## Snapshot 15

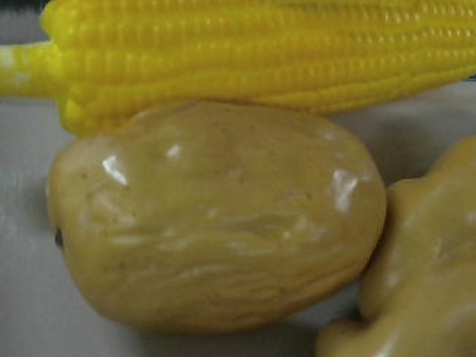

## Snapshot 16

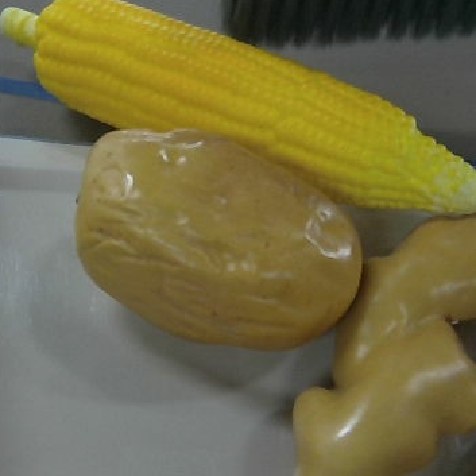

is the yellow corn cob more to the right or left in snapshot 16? Left
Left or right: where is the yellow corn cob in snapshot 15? Right
